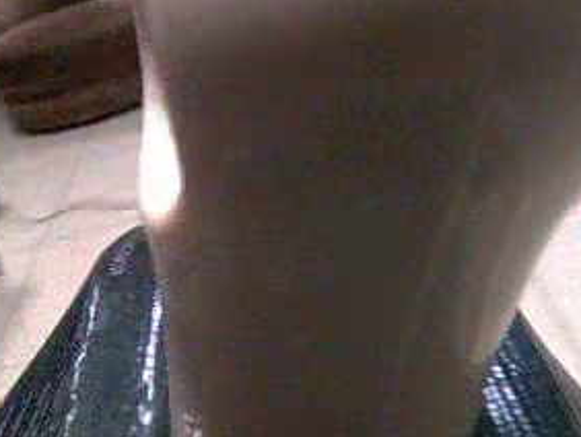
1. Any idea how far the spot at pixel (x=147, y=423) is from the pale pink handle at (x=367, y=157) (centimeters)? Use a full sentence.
Going straight from the spot at pixel (x=147, y=423) to the pale pink handle at (x=367, y=157) covers 2.4 cm.
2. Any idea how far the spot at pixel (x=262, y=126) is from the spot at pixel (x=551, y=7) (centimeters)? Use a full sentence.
Going straight from the spot at pixel (x=262, y=126) to the spot at pixel (x=551, y=7) covers 1.8 cm.
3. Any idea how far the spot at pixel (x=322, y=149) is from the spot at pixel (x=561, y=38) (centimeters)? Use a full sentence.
Going straight from the spot at pixel (x=322, y=149) to the spot at pixel (x=561, y=38) covers 1.5 cm.
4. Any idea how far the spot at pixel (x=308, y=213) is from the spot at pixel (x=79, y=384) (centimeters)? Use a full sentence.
Going straight from the spot at pixel (x=308, y=213) to the spot at pixel (x=79, y=384) covers 2.2 cm.
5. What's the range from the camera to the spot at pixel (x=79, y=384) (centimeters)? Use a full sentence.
The spot at pixel (x=79, y=384) sits 6.0 cm from the camera.
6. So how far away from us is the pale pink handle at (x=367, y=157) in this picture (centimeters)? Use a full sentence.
From the lens, the pale pink handle at (x=367, y=157) is about 5.0 cm away.
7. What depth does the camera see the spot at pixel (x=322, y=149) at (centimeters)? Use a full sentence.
As far as I can tell, the spot at pixel (x=322, y=149) is 5.0 cm from the camera.
